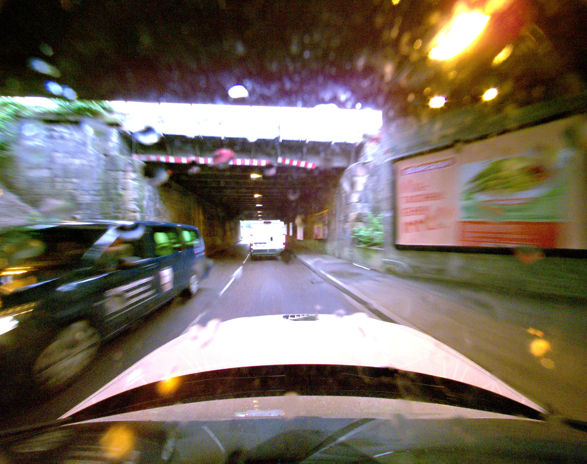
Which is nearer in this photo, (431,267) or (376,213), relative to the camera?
(431,267)

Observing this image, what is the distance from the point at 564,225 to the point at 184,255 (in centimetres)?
790

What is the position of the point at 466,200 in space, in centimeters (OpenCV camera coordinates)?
(428, -76, 557)

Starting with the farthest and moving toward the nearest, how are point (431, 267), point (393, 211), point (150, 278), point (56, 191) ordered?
point (56, 191), point (393, 211), point (431, 267), point (150, 278)

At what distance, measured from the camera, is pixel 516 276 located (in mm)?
4916

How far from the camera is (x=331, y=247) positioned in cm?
1269

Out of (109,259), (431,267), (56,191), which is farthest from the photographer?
(56,191)

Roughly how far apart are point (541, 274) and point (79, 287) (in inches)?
312

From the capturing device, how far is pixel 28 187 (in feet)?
26.0

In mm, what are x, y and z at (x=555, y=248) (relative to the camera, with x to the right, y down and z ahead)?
(5231, 352, 4457)

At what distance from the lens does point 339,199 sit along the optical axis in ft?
37.6

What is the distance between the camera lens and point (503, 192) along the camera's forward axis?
5051mm

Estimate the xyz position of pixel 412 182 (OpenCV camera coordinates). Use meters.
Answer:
(3.41, -1.42, 6.52)

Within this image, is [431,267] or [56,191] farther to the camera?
[56,191]

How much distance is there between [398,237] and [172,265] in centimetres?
614

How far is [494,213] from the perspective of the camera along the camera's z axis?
17.0ft

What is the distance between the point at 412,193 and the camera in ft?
21.4

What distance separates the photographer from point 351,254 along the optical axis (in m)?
9.75

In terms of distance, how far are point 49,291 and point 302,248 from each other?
56.4 feet

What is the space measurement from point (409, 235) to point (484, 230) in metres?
1.74

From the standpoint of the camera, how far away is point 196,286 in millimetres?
5560

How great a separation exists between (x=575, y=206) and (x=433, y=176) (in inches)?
104

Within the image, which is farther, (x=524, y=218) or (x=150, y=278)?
(x=524, y=218)
